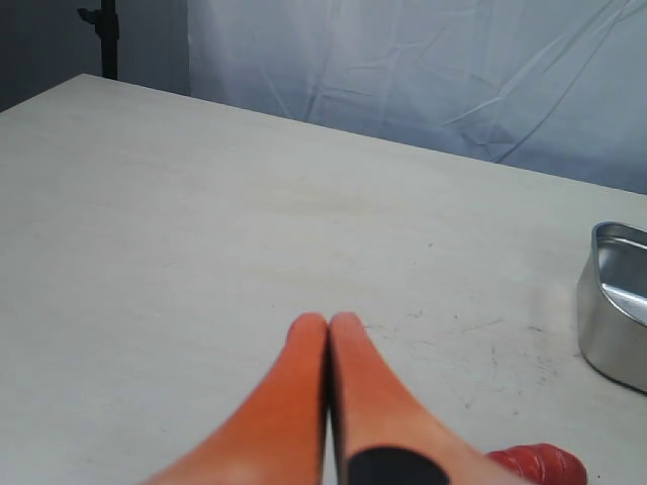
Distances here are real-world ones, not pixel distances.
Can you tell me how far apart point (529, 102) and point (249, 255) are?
0.49 metres

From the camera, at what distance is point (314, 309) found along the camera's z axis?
383 millimetres

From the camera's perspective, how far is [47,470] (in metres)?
0.26

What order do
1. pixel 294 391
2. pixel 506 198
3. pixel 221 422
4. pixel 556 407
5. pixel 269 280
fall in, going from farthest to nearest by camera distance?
pixel 506 198 > pixel 269 280 > pixel 556 407 > pixel 221 422 > pixel 294 391

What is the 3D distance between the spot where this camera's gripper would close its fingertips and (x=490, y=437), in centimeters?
24.2

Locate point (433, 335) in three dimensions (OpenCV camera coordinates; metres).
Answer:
(0.084, 0.087, 0.378)

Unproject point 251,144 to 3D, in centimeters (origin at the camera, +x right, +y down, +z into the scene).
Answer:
(-8.7, -9.2, 60.7)

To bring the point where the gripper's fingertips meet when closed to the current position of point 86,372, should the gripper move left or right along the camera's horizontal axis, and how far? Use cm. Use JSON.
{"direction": "left", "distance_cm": 14.5}

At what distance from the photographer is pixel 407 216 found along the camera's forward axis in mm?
522

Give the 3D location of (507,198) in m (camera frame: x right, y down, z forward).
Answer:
(0.220, -0.026, 0.594)

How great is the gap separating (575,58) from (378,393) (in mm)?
709

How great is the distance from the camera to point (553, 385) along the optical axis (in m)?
0.36

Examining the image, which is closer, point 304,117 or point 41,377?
point 41,377

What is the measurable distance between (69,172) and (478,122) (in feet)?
1.77

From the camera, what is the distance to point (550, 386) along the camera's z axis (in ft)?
1.16

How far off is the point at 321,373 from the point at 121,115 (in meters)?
0.60

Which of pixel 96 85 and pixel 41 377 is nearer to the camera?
pixel 41 377

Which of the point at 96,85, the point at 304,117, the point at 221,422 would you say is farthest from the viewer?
the point at 304,117

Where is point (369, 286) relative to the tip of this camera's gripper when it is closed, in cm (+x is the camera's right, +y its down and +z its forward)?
(3.8, 2.3, 29.6)

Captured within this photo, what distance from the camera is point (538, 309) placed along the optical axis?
42.4cm

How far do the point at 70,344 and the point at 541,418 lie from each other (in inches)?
12.18

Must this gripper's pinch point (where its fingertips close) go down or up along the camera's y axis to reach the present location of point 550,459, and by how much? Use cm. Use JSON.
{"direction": "down", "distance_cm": 9.8}

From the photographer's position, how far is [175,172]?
52.3 centimetres

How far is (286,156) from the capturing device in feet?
1.96

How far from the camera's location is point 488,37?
666mm

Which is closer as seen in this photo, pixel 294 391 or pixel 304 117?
pixel 294 391

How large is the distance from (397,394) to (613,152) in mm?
764
